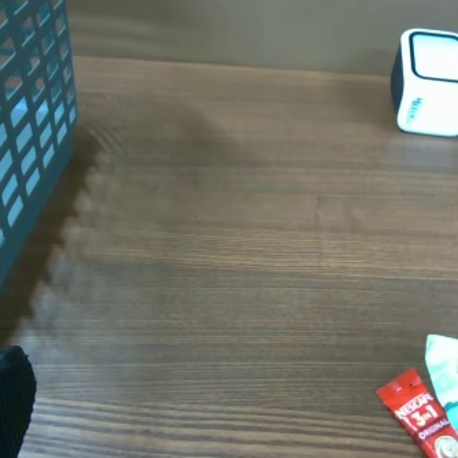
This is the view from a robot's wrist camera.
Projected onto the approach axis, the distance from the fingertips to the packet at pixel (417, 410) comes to 140 millimetres.
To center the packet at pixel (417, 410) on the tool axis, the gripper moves 110 millimetres to the right and 181 millimetres down.
